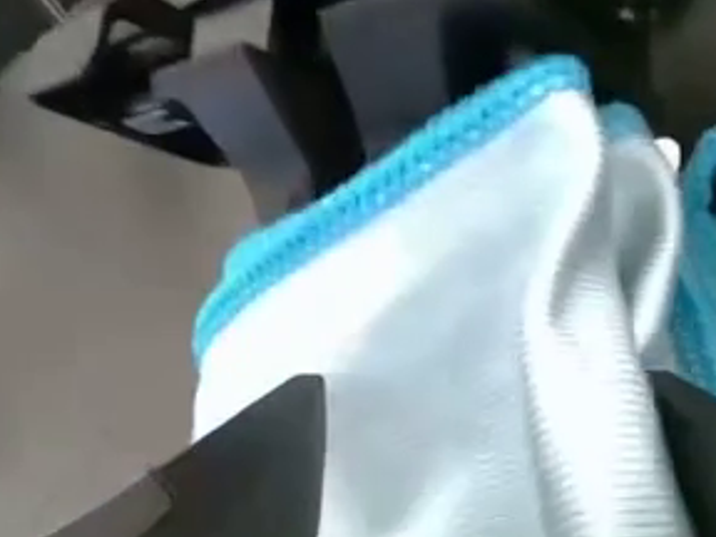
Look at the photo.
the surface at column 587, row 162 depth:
0.098 m
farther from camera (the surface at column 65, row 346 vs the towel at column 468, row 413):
the surface at column 65, row 346
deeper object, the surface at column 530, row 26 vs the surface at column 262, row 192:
the surface at column 262, row 192
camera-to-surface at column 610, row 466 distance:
0.082 m
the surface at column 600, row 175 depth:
0.097 m
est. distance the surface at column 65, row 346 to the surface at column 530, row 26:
0.178 m
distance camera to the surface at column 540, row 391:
0.089 m
